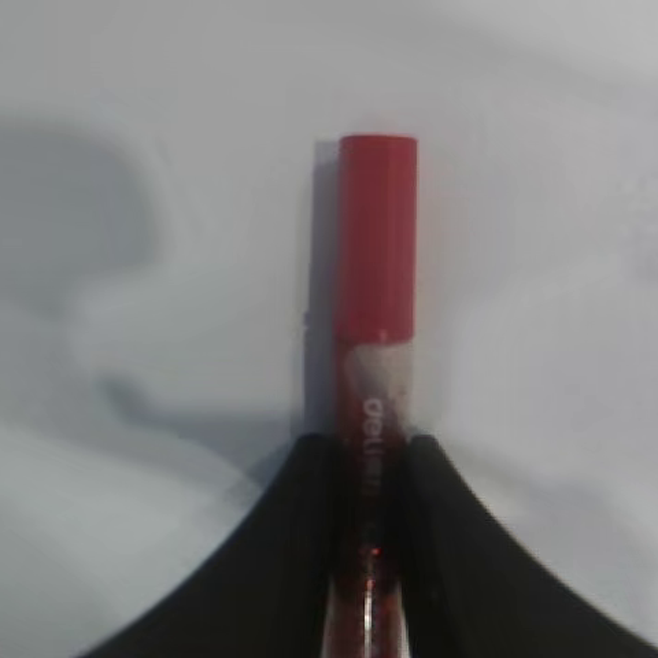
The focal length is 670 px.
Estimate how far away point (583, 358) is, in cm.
12.1
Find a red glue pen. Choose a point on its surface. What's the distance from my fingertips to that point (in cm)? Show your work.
Where the fingertips would meet: pixel (366, 484), depth ≈ 12.0 cm
Red glue pen: pixel (379, 163), depth ≈ 10.5 cm
Forward = object depth − fingertip depth = 10.5 − 12.0 = -1.5 cm
Right of the fingertips ≈ 0.2 cm
Down from the fingertips ≈ -5.4 cm
Distance = √(forward² + right² + down²) = √((-1.5)² + 0.2² + (-5.4)²) = 5.6 cm
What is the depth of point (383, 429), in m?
0.109
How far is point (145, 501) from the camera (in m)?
0.124
